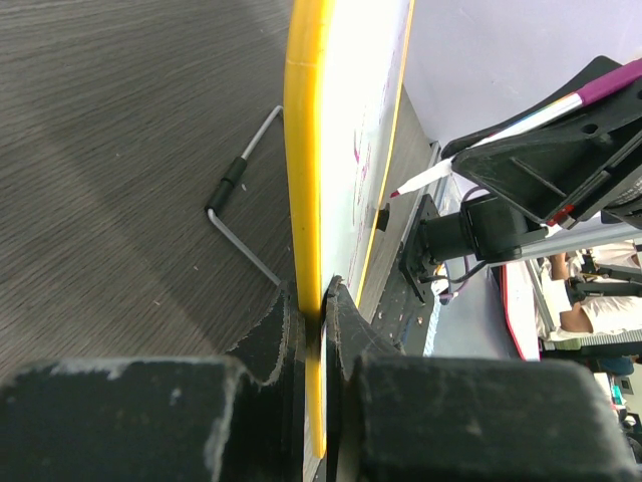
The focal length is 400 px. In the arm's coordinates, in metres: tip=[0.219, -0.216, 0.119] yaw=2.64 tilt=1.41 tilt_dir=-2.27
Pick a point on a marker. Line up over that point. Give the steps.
Marker: pixel (620, 77)
Going straight down, the gripper lands at: (154, 332)
Offset right in the picture ≈ 0.131 m
Offset up in the picture ≈ 0.138 m
Picture right, in the arm's axes = (cos(yaw), sin(yaw)) = (cos(2.64), sin(2.64)) = (-0.877, 0.481)
Picture up, in the arm's axes = (-sin(yaw), cos(yaw)) = (-0.481, -0.877)
Move = offset right × picture right + offset up × picture up = 0.131 × (-0.877, 0.481) + 0.138 × (-0.481, -0.877) = (-0.181, -0.058) m
Goal = tip + move = (0.219, -0.216) + (-0.181, -0.058) = (0.038, -0.274) m
Distance to move = √((-0.181)² + (-0.058)²) = 0.190 m
Lined up before the move (within 0.02 m)? 0.190 ≥ 0.02, so no
